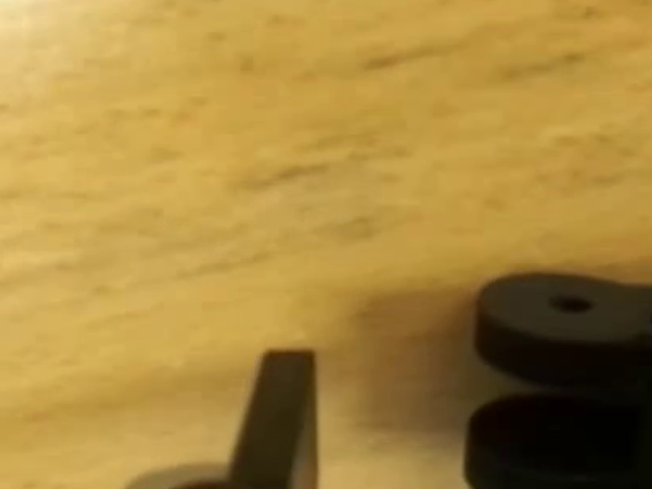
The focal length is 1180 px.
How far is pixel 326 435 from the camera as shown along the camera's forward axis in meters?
0.174

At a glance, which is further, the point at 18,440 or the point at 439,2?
the point at 18,440

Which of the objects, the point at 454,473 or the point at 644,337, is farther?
the point at 454,473

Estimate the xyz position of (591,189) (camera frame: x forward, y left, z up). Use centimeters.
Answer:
(15.8, -3.6, 0.7)

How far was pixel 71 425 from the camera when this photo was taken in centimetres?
17.8

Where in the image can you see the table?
(407,64)

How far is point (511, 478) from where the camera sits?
150 millimetres

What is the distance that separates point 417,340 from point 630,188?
3.7 centimetres

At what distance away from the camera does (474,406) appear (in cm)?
17.0

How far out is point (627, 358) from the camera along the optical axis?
14.2 centimetres

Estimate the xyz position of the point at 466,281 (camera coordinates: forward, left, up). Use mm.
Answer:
(165, -20, -5)

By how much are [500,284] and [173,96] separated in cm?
5.1

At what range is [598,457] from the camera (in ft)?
0.486

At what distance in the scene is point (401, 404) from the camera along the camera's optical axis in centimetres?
17.1

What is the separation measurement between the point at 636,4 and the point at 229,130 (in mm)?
57

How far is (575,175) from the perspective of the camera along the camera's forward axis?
158 mm

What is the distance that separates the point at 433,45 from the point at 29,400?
0.079 meters
